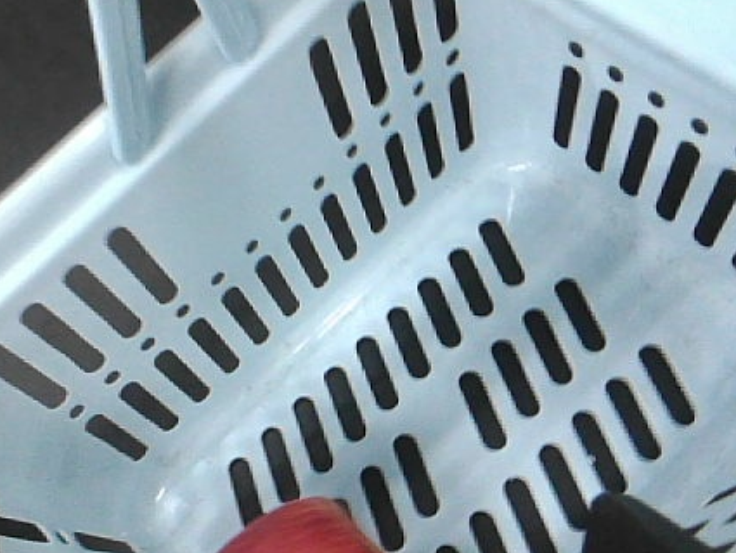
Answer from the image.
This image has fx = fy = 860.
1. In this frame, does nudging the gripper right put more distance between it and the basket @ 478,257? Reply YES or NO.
NO.
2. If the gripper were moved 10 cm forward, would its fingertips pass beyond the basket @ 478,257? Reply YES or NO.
NO.
